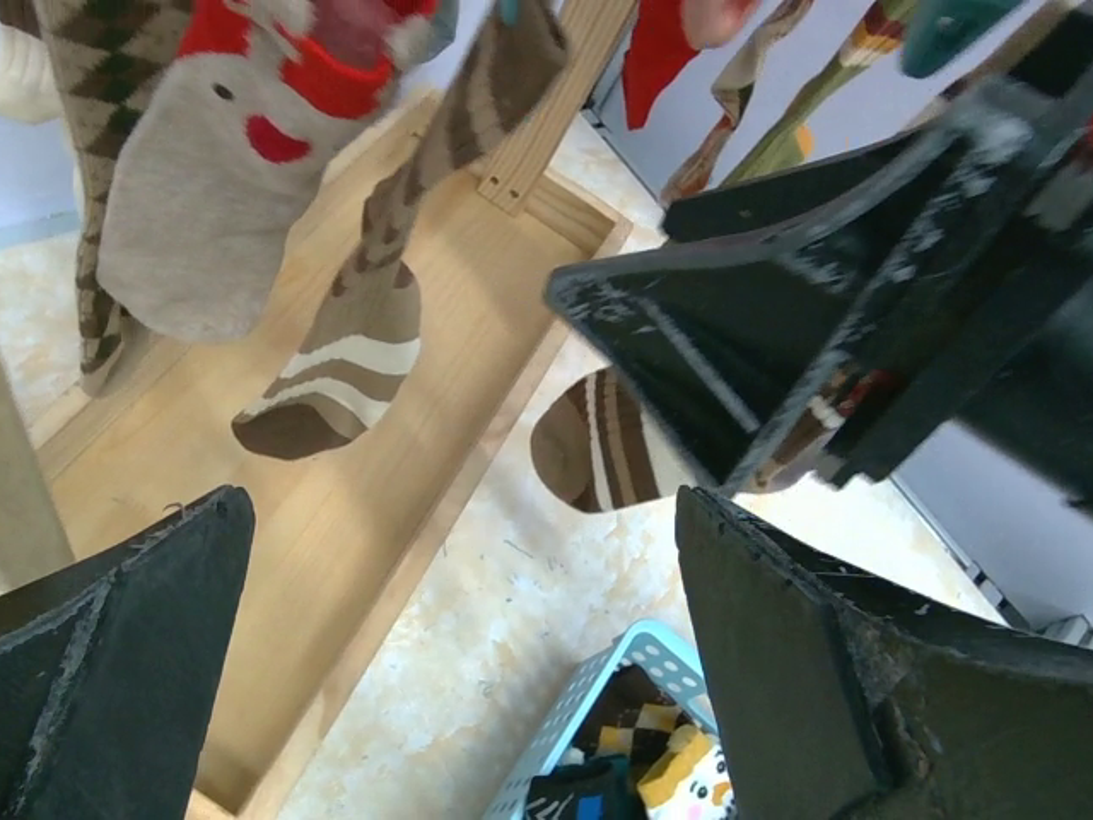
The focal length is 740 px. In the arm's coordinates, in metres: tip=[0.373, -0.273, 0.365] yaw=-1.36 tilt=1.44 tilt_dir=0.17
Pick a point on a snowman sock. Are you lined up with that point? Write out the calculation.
Snowman sock: pixel (330, 393)
Spot straight below the gripper: (304, 732)
Offset right in the picture ≈ -0.016 m, ignoring height (the point only appears right of the landing spot because of the viewpoint)
Offset up in the picture ≈ 0.134 m
Picture right, in the arm's axes = (cos(yaw), sin(yaw)) = (cos(-1.36), sin(-1.36)) = (0.209, -0.978)
Picture up, in the arm's axes = (-sin(yaw), cos(yaw)) = (0.978, 0.209)
Move = offset right × picture right + offset up × picture up = -0.016 × (0.209, -0.978) + 0.134 × (0.978, 0.209) = (0.128, 0.044) m
Goal = tip + move = (0.373, -0.273) + (0.128, 0.044) = (0.501, -0.229) m
Length of the move = √(0.128² + 0.044²) = 0.135 m
Lined up (within 0.02 m)? 0.135 ≥ 0.02, so no
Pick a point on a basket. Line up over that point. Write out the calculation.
Basket: pixel (648, 648)
Spot straight below the gripper: (304, 732)
Offset right in the picture ≈ 0.202 m
Offset up in the picture ≈ 0.056 m
Picture right, in the arm's axes = (cos(yaw), sin(yaw)) = (cos(-1.36), sin(-1.36)) = (0.209, -0.978)
Picture up, in the arm's axes = (-sin(yaw), cos(yaw)) = (0.978, 0.209)
Move = offset right × picture right + offset up × picture up = 0.202 × (0.209, -0.978) + 0.056 × (0.978, 0.209) = (0.097, -0.186) m
Goal = tip + move = (0.373, -0.273) + (0.097, -0.186) = (0.470, -0.459) m
Length of the move = √(0.097² + (-0.186)²) = 0.210 m
Lined up to begin with (within 0.02 m)? 0.210 ≥ 0.02, so no
